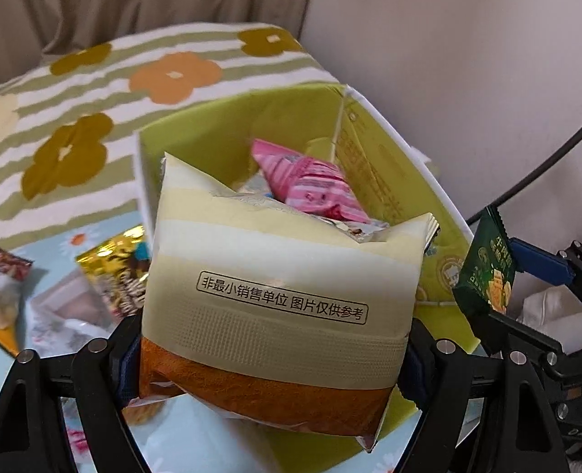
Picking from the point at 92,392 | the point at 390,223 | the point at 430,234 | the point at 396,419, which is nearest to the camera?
the point at 92,392

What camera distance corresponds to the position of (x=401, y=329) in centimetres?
7.3

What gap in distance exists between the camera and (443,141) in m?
0.725

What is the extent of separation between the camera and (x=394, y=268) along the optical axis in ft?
0.248

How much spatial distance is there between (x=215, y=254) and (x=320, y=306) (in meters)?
0.031

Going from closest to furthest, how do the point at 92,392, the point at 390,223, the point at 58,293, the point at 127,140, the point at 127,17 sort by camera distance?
the point at 92,392 → the point at 58,293 → the point at 390,223 → the point at 127,140 → the point at 127,17

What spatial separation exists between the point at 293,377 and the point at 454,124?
2.759 ft

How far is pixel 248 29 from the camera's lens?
0.902 metres

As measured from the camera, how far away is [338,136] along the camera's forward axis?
348 millimetres

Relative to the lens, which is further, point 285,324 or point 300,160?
point 300,160

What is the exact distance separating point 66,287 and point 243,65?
0.829 m

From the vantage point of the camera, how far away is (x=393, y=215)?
1.023 ft

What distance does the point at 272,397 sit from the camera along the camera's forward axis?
0.224ft

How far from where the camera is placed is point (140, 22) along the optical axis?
0.809 m

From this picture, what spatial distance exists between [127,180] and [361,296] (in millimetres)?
603

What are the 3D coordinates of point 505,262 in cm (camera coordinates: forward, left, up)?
(13.0, -12.8, -1.8)

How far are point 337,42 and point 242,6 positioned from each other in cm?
49.3

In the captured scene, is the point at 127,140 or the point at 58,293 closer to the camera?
the point at 58,293

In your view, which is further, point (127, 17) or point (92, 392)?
point (127, 17)

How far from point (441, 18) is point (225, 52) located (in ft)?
2.350

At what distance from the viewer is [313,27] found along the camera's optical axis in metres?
1.020

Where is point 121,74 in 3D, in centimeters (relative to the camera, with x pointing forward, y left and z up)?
(66.2, 53.8, 51.2)

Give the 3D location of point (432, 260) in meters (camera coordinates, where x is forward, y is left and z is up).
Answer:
(0.277, -0.154, -0.028)
